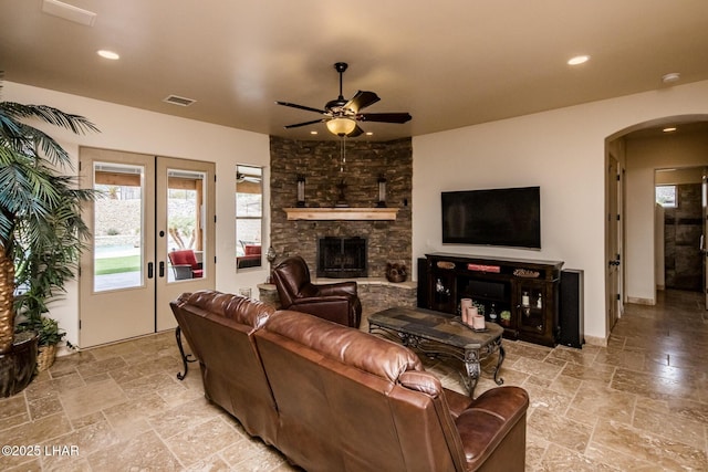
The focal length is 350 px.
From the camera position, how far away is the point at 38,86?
366cm

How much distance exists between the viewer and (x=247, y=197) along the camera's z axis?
5.66m

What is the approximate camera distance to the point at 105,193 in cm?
422

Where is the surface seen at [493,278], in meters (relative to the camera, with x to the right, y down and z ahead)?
(1.78, 0.54, 4.49)

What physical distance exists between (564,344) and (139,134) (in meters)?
5.76

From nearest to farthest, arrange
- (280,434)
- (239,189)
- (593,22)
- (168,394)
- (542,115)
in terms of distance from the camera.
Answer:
1. (280,434)
2. (593,22)
3. (168,394)
4. (542,115)
5. (239,189)

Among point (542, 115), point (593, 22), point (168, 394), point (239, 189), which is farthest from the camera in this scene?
point (239, 189)

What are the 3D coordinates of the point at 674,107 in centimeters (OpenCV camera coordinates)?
(335, -134, 369)

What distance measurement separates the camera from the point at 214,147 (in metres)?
5.13

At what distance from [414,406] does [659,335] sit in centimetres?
496

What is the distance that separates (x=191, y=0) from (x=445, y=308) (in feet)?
14.8

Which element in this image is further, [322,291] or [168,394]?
[322,291]

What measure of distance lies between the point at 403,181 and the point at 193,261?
354 cm

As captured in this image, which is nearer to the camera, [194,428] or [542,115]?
[194,428]

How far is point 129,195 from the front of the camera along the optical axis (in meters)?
4.41

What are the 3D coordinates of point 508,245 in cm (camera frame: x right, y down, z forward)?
(210, 14, 480)

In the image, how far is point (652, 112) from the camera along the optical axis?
12.5 ft

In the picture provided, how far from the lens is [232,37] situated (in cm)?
269

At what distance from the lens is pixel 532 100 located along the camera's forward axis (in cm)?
409

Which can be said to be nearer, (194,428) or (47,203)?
(194,428)

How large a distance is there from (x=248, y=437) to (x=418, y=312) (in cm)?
209

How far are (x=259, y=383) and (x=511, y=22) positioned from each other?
2.92m

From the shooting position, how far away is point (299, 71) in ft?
10.8
